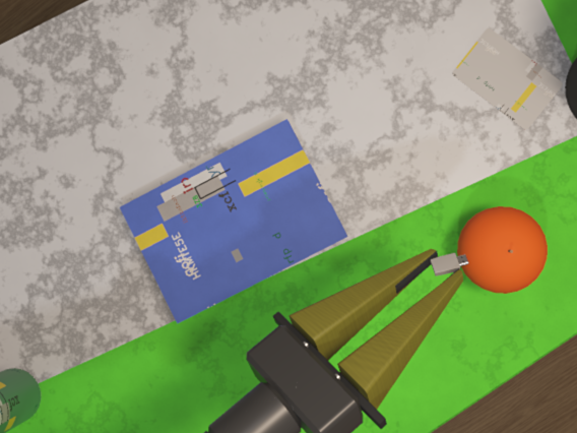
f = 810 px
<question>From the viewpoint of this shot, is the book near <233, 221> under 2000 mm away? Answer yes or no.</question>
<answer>yes</answer>
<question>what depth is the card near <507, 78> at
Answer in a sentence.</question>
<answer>By my estimate, the card near <507, 78> is 743 mm from the camera.</answer>
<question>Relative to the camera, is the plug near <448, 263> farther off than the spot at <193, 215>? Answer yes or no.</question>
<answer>no</answer>
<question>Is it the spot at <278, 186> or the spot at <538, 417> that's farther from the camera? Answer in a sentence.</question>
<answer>Given the spot at <278, 186> and the spot at <538, 417>, the farther one from the lens is the spot at <538, 417>.</answer>
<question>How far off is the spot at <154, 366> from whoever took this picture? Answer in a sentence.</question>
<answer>The camera depth at the spot at <154, 366> is 770 mm.</answer>
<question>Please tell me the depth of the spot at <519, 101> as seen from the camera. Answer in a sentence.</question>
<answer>Along the camera's viewing axis, the spot at <519, 101> is 742 mm out.</answer>
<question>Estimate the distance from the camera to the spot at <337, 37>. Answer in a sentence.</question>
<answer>From the lens, the spot at <337, 37> is about 758 mm away.</answer>
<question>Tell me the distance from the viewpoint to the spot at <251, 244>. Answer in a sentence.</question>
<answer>In camera coordinates, the spot at <251, 244> has a depth of 747 mm.</answer>
